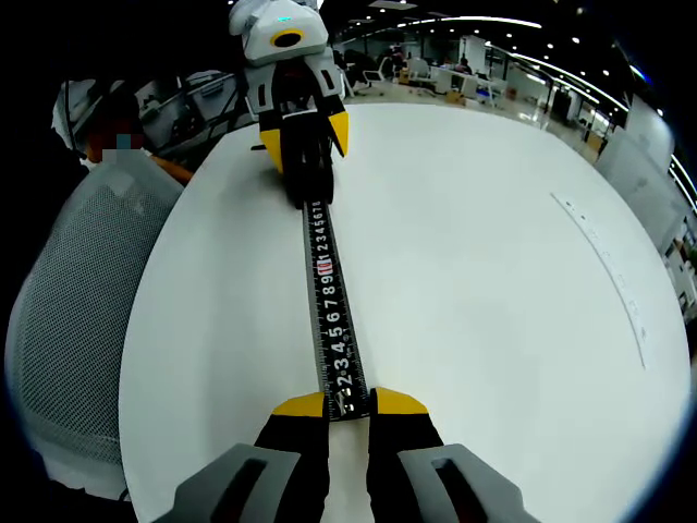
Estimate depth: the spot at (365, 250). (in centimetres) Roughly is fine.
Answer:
19 cm
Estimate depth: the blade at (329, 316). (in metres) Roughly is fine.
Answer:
0.14 m
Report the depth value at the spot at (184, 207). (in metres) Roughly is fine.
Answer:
0.26 m
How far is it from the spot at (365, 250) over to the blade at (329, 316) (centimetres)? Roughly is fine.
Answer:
7 cm
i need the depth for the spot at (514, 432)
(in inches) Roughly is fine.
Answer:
4 in
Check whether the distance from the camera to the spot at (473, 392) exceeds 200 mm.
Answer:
no
